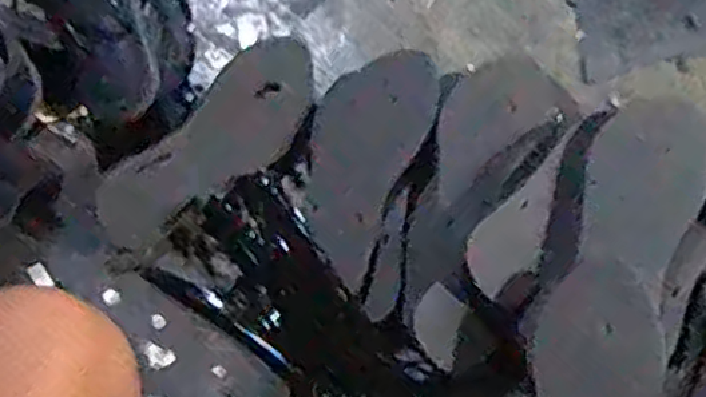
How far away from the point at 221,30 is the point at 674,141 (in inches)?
16.15

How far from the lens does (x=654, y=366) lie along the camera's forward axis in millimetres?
629

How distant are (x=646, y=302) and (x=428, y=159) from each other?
202 mm

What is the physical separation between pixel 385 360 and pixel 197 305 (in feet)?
0.514

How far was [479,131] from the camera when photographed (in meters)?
0.706

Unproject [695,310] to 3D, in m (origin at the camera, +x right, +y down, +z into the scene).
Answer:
(0.259, 0.086, 0.648)

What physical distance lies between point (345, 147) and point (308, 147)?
0.104ft

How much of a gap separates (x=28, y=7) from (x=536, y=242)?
46.9 cm

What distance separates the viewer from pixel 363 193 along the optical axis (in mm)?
695

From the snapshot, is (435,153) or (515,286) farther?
(435,153)

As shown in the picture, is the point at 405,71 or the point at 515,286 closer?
the point at 515,286

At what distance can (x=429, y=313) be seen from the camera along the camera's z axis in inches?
25.20

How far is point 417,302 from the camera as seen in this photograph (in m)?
0.646

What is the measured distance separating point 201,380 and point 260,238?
0.409 feet

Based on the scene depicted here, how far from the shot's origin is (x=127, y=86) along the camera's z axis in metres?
0.728

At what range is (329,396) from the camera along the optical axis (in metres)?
0.625

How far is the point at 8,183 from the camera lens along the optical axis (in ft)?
2.250

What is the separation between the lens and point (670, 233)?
2.164ft

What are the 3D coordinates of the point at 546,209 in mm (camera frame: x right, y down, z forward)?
(147, 9, 653)

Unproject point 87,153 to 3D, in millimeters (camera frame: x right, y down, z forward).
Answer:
(-228, -38, 717)
